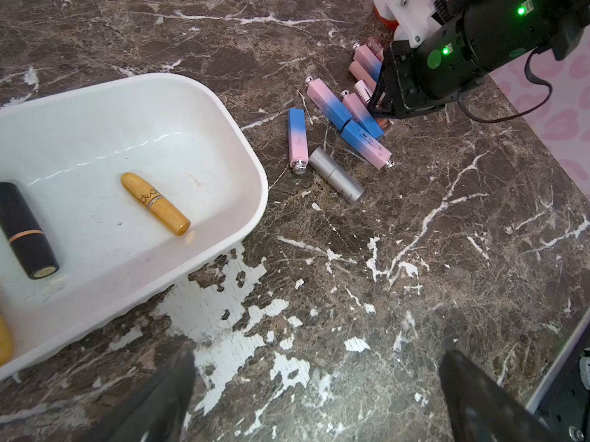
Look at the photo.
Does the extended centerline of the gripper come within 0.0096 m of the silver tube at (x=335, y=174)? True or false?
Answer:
false
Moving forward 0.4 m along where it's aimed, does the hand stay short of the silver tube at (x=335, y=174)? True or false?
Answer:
false
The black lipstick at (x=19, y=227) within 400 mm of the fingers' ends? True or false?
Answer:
true
